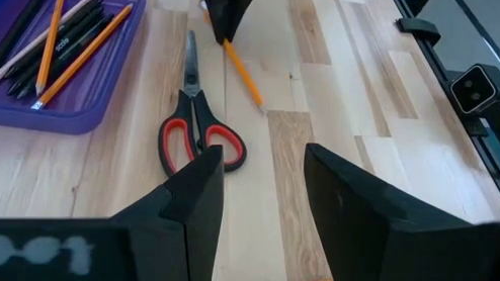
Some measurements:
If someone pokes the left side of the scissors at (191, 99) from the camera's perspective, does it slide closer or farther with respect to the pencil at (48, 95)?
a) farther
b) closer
a) farther
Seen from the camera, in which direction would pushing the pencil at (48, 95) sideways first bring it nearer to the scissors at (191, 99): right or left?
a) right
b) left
a) right
